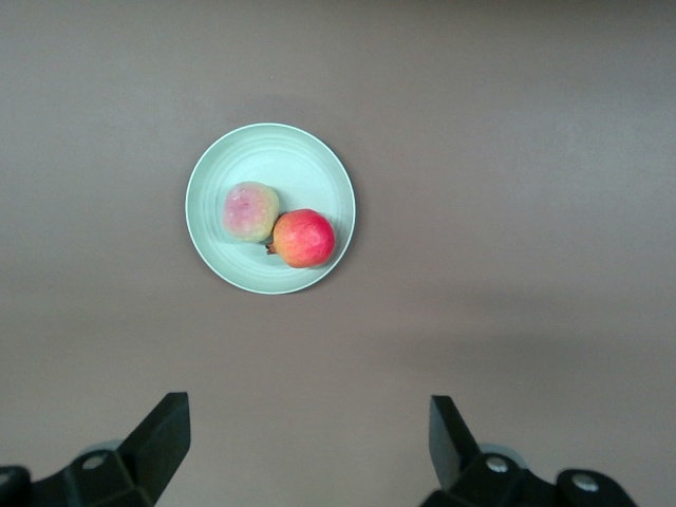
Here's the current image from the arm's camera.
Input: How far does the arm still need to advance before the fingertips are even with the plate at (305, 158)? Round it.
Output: 41 cm.
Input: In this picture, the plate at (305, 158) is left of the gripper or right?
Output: Left.
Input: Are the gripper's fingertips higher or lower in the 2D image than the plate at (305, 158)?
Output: Lower.
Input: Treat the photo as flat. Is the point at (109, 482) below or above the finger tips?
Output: Below.
